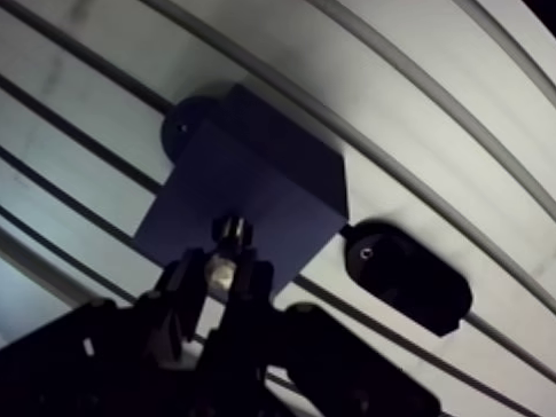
pixel (x=543, y=204) camera distance: 25 cm
pixel (x=521, y=292) observed depth: 28 cm
pixel (x=530, y=262) depth from viewpoint: 27 cm
measured distance pixel (x=543, y=204) to pixel (x=530, y=262): 4 cm
